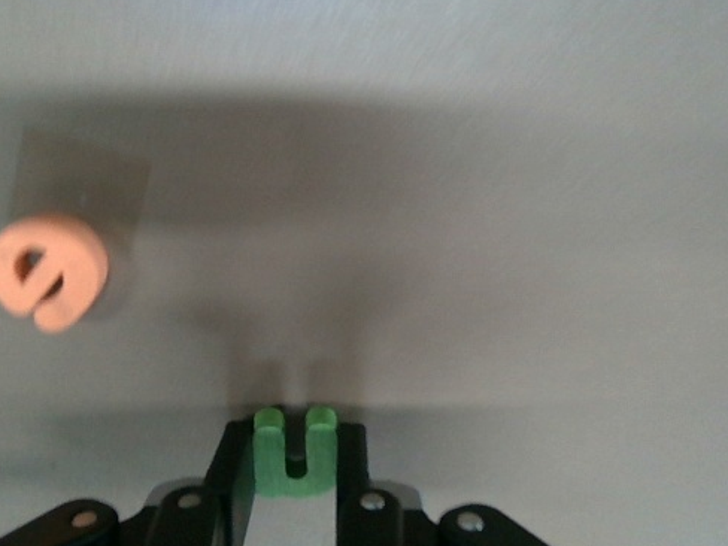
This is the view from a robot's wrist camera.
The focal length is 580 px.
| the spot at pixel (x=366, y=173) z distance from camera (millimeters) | 140 |
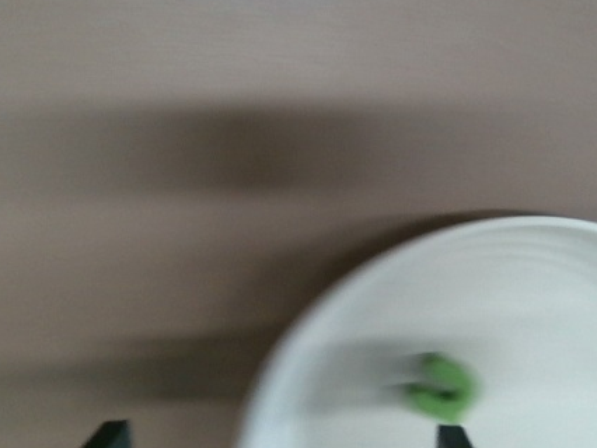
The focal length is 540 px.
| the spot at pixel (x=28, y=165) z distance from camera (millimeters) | 191 |
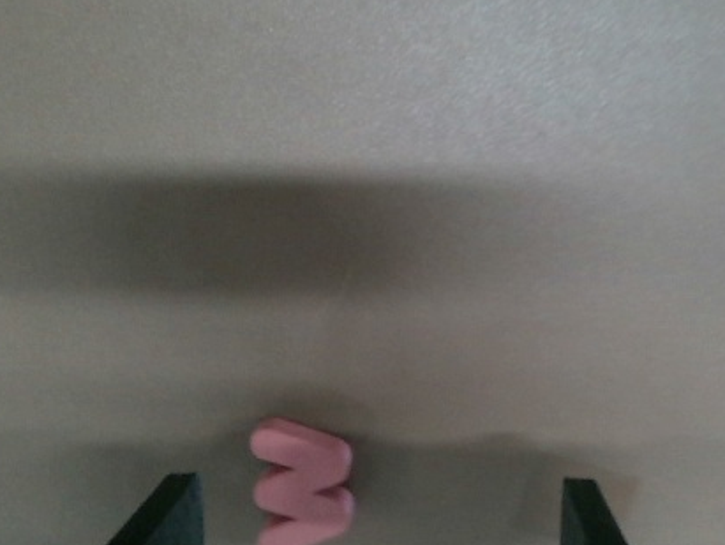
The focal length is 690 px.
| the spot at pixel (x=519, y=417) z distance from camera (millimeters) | 180 |
